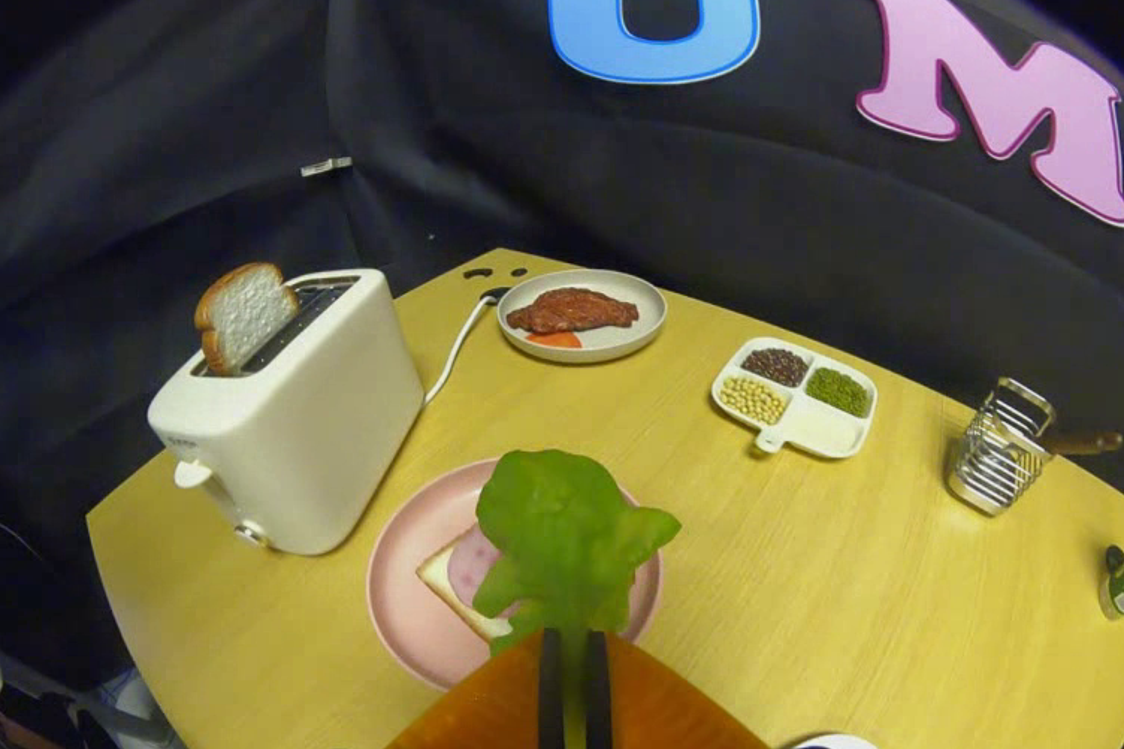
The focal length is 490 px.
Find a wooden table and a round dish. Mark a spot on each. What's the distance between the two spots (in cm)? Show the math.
Wooden table: at (882, 610), depth ~ 29.4 cm
Round dish: at (641, 334), depth ~ 50.9 cm
Offset in the image plane ~ 31.9 cm
Depth offset = 50.9 - 29.4 = 21.5 cm
Distance = sqrt(offset in the image plane**2 + depth offset**2) = sqrt(31.9**2 + 21.5**2) = 38.5 cm
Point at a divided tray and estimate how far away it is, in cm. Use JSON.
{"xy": [830, 432], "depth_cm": 41.3}
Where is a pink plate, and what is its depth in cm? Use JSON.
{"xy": [402, 610], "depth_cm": 29.7}
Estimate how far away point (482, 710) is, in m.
0.097
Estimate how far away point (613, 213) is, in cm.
63.5
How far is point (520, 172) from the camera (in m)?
0.666
